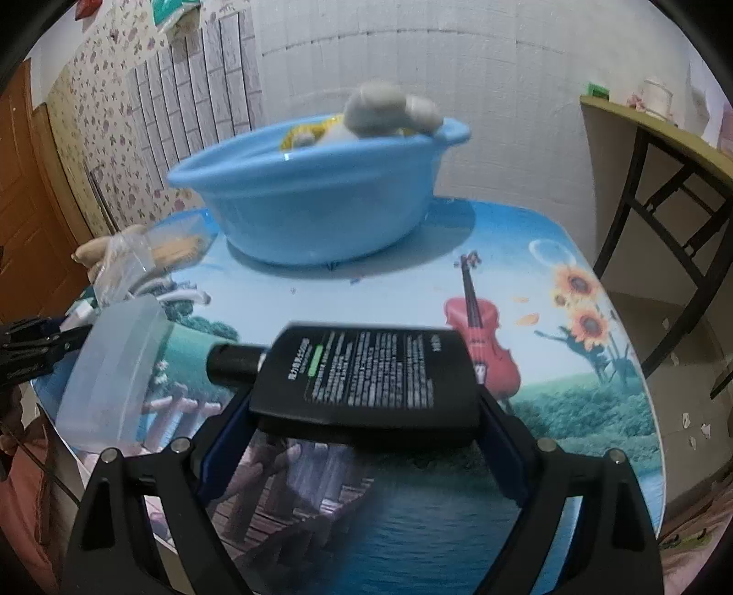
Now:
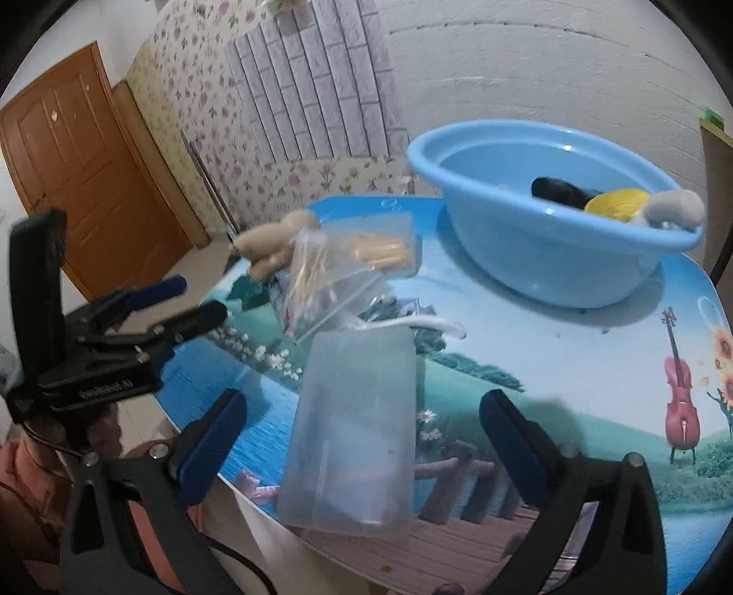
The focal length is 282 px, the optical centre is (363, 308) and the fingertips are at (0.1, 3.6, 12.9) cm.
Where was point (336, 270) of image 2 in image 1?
[125, 262]
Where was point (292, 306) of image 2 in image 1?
[98, 292]
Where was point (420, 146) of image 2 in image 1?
[195, 159]
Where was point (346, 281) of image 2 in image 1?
[127, 269]
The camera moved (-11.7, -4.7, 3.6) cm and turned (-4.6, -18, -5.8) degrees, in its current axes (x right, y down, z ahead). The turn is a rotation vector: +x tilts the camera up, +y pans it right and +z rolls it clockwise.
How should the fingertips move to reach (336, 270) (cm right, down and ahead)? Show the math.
Match in image 1: (125, 262)
Lens distortion: too large to triangulate
Estimated depth: about 18.5 cm
Right of the camera = (x - centre x) * depth / focal length = (336 - 363) * 18.5 / 282 = -1.8 cm
Down from the camera = (y - centre y) * depth / focal length = (270 - 308) * 18.5 / 282 = -2.5 cm
From the fingertips = (right, down, depth) - fingertips = (-1.8, -2.5, 18.5) - (0.1, 3.6, 12.9) = (-1.9, -6.1, 5.6) cm
If I closed now, would that point be between the fingertips? no
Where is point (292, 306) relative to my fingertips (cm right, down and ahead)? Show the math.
Match in image 1: (98, 292)
Lens distortion: too large to triangulate
Estimated depth: about 18.1 cm
Right of the camera: about -4.7 cm
Down from the camera: about -0.2 cm
From the fingertips = (right, down, depth) - fingertips = (-4.7, -0.2, 18.1) - (0.1, 3.6, 12.9) = (-4.8, -3.8, 5.2) cm
If I closed now, would that point be between the fingertips? no
